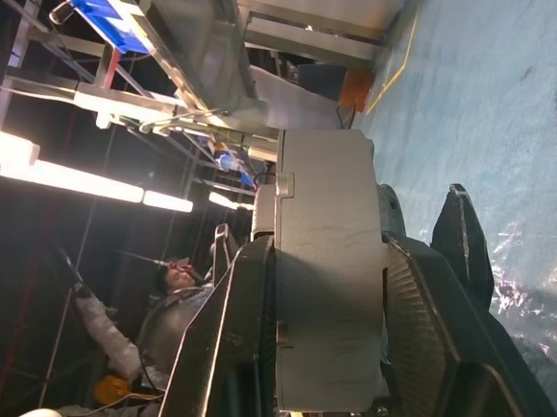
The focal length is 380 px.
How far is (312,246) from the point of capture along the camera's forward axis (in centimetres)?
9.1

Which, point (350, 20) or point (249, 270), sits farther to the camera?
point (350, 20)

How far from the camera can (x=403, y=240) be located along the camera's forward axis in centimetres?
8.7

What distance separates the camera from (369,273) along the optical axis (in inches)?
3.45

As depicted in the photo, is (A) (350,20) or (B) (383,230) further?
(A) (350,20)

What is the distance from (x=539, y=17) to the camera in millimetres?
271

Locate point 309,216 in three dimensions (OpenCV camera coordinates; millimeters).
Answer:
(8, 2, 95)

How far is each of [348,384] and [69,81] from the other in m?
1.022

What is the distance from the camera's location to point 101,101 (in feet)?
2.957

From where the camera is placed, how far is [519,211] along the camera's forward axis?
0.238 meters

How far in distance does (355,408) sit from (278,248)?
4.7 cm

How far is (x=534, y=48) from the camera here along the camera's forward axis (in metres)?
0.269

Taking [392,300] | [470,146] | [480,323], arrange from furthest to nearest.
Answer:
[470,146]
[392,300]
[480,323]

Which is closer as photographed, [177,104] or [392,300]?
[392,300]

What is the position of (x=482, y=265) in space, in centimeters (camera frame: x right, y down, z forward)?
(5.6, 1.6, 10.3)

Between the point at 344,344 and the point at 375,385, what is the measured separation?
0.015m

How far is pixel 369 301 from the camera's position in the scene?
3.44 inches

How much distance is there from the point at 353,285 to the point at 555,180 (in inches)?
7.47

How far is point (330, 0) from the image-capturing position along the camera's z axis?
885 millimetres

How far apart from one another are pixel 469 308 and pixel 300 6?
1.002 metres

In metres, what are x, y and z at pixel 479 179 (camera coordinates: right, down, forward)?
(0.163, -0.023, 0.303)

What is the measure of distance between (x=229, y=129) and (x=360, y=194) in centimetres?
94.2

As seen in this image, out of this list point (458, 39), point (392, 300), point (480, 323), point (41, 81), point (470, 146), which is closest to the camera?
point (480, 323)
